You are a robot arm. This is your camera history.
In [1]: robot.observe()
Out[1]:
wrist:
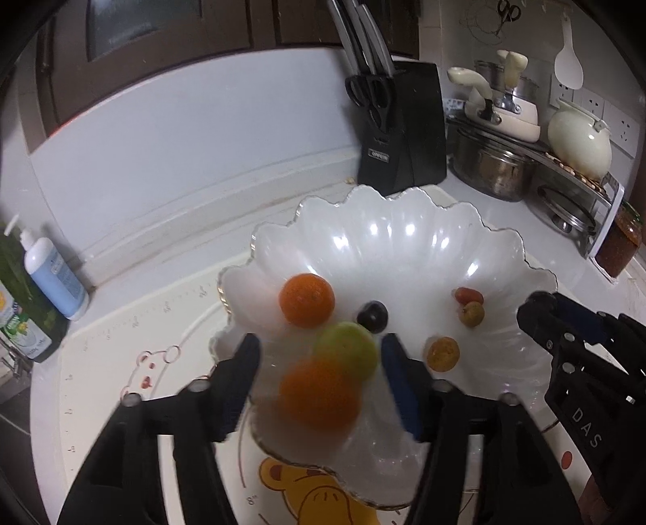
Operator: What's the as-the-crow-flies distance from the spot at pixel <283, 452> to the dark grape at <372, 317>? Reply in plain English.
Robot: 5.0 inches
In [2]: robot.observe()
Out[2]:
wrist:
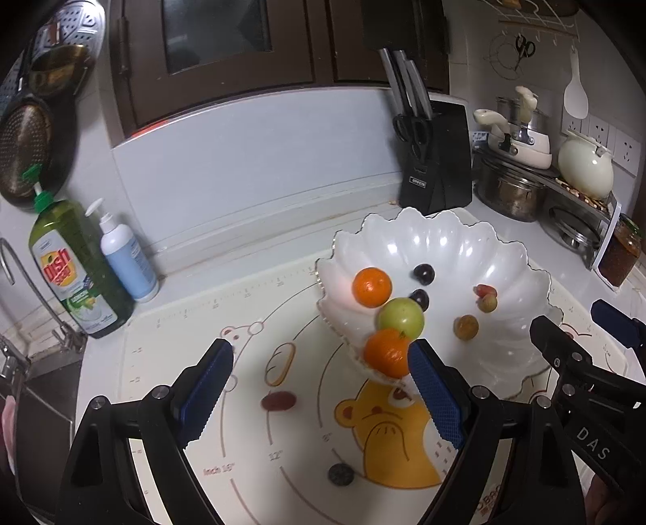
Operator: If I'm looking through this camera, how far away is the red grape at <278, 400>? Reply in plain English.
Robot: 8.8 inches, roughly.
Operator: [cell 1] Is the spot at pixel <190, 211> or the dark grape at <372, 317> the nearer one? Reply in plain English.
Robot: The closer one is the dark grape at <372, 317>.
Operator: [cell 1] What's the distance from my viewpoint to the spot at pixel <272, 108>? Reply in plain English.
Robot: 11.9 inches or so.
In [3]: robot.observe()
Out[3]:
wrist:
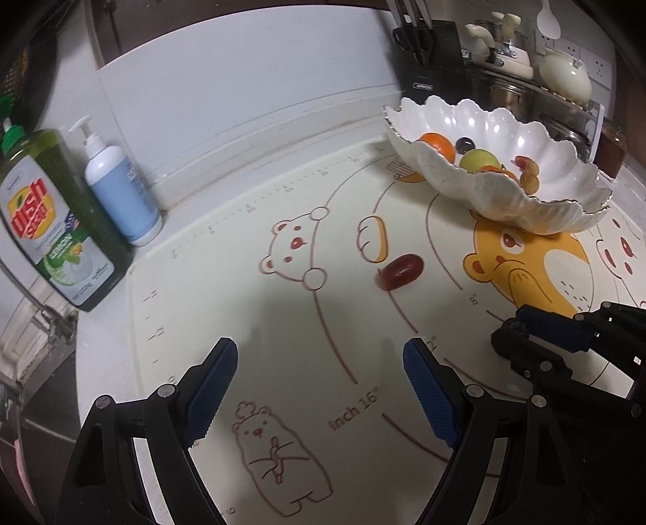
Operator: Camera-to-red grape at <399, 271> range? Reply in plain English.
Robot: Maybe 6.3 inches.
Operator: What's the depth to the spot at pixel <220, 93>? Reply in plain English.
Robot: 10.4 inches, roughly.
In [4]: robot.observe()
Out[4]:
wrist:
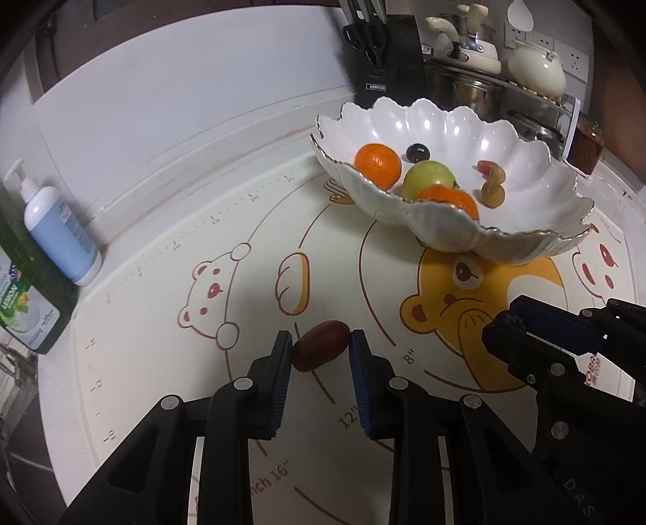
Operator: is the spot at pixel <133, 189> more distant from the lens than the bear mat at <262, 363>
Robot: yes
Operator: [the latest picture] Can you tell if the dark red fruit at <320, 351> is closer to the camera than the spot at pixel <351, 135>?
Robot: yes
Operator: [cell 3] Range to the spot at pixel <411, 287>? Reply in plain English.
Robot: The spot at pixel <411, 287> sits about 6.6 inches away.
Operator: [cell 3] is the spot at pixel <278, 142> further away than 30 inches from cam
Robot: no
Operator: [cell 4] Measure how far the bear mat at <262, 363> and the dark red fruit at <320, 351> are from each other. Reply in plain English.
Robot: About 1.2 inches, straight-line.
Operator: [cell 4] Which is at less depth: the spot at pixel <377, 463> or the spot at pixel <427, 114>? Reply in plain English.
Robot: The spot at pixel <377, 463>, it seems.
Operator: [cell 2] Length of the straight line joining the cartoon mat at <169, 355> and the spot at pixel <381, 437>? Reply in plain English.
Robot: Around 10.5 inches, point to point.
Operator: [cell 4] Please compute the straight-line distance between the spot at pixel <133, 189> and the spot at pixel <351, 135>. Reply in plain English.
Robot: About 11.5 inches.
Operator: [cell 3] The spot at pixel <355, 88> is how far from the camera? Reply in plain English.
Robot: The depth is 14.9 inches.
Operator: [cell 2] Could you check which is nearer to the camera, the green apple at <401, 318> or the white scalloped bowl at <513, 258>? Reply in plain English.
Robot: The green apple.
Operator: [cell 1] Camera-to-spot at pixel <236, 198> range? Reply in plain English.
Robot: Looks like 14.0 inches.
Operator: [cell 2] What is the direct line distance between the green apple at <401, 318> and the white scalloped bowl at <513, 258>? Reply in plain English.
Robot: Straight line: 7.9 inches.
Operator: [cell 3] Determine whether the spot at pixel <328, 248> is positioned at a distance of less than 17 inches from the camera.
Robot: yes
